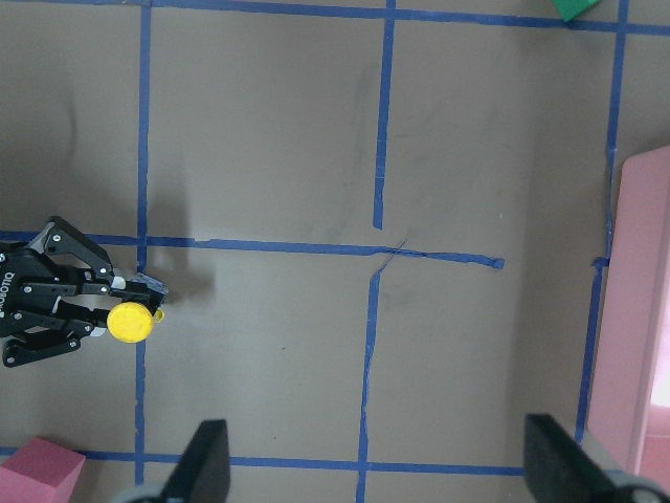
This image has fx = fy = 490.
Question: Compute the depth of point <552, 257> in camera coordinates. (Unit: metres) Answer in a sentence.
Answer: The z-distance from the camera to point <552, 257> is 0.510 metres.

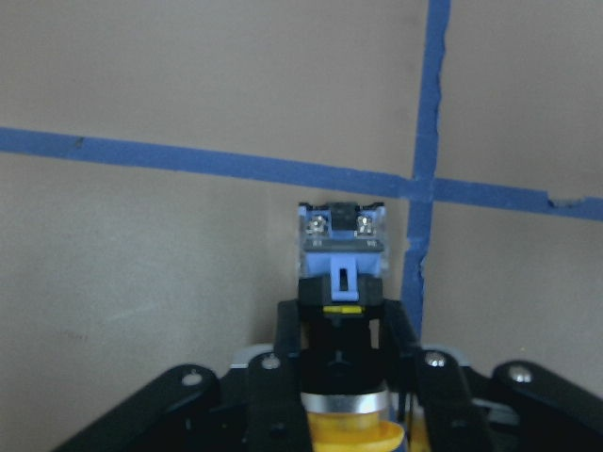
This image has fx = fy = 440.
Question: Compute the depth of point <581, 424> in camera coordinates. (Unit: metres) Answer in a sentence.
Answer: The z-distance from the camera to point <581, 424> is 0.088 metres.

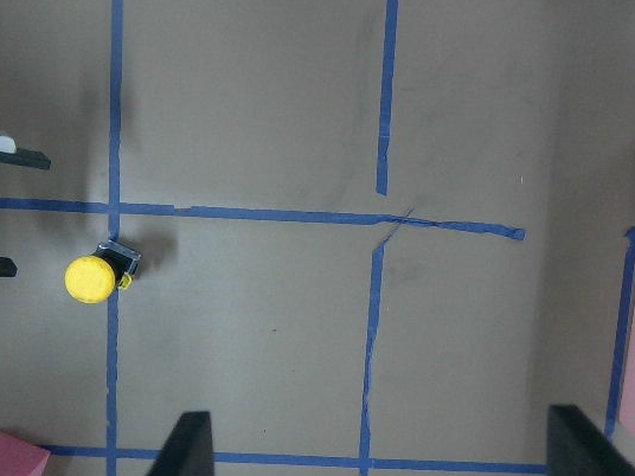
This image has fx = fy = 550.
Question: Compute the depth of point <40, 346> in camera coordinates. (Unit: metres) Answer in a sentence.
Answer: The z-distance from the camera to point <40, 346> is 0.526 metres.

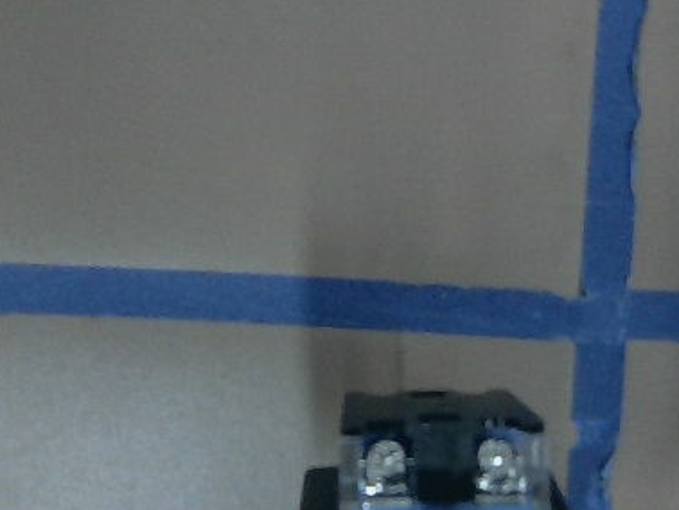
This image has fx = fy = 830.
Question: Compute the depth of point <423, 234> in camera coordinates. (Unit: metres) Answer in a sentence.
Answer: The z-distance from the camera to point <423, 234> is 0.166 metres.

